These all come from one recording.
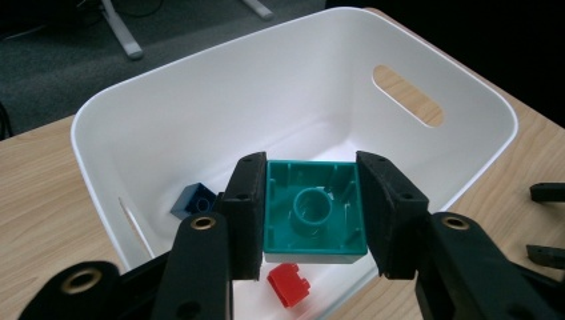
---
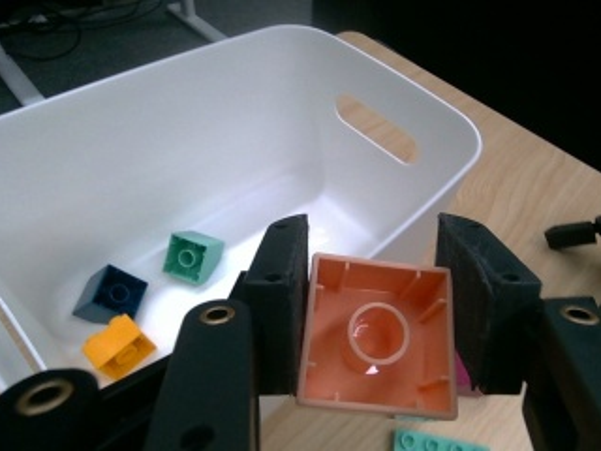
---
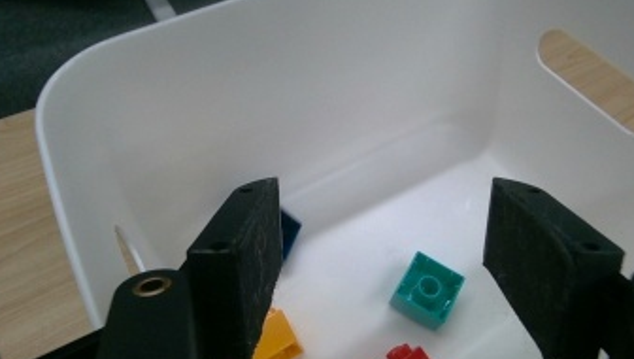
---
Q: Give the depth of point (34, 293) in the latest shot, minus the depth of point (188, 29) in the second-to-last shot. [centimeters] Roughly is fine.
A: -159 cm.
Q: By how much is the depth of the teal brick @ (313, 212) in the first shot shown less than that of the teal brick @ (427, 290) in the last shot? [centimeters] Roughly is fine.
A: 14 cm.
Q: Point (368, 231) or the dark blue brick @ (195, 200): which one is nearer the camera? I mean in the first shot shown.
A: Point (368, 231).
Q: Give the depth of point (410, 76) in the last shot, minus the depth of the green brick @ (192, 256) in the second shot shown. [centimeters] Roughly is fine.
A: -5 cm.
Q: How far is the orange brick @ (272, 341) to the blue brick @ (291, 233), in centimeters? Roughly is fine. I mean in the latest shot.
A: 7 cm.
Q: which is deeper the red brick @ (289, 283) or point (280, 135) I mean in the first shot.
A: Point (280, 135).
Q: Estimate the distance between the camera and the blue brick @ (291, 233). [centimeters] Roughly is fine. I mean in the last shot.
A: 26 cm.
